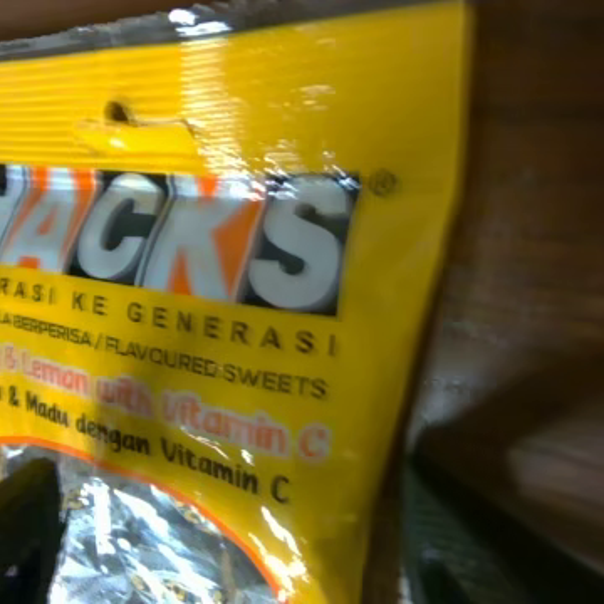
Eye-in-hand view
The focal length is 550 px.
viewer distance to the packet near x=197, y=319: 0.09 m
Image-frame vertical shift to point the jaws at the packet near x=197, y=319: Up
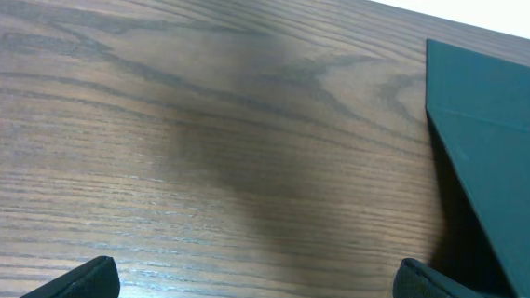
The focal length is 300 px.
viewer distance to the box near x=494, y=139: 0.30 m
